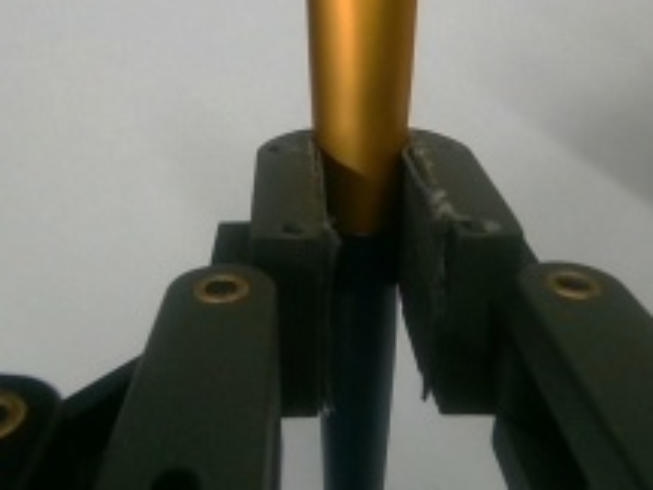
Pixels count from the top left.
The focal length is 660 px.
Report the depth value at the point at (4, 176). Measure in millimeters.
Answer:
around 256 millimeters
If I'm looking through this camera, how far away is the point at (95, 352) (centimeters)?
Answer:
around 21.6 centimeters
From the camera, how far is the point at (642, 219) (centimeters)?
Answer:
around 19.4 centimeters
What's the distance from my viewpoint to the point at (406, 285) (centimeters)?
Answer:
around 9.2 centimeters
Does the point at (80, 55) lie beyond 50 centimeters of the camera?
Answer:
no
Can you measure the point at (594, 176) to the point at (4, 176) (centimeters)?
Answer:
around 21.7 centimeters
